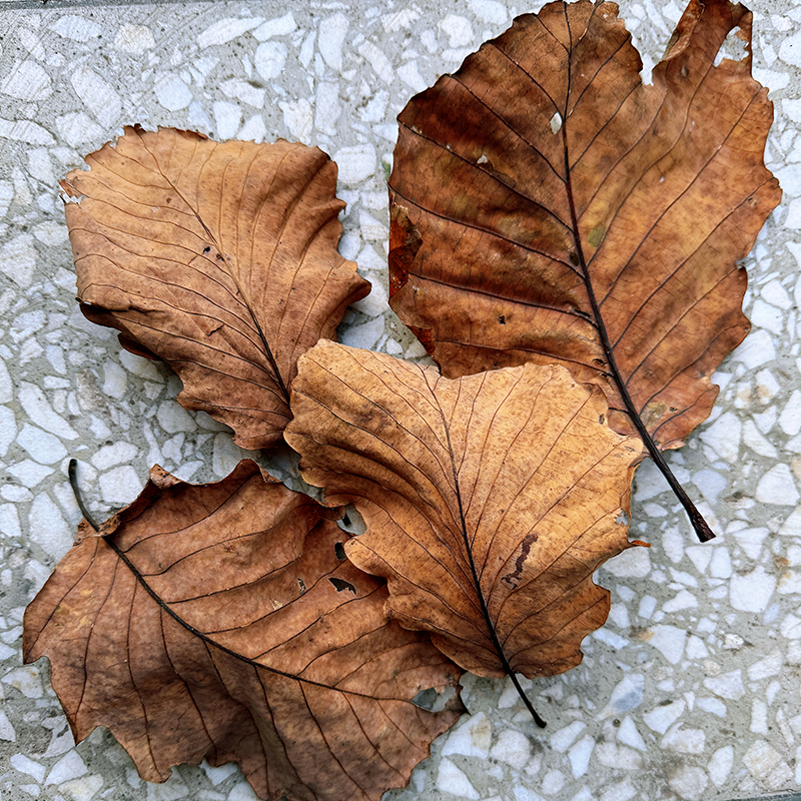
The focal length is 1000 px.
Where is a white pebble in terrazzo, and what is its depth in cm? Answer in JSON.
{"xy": [227, 30], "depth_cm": 30.8}
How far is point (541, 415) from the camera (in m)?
0.260
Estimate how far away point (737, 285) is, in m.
0.286
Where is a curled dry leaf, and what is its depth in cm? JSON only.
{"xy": [471, 499], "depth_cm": 26.1}
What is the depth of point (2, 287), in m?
0.296
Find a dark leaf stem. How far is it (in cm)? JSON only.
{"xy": [610, 355], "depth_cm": 28.0}
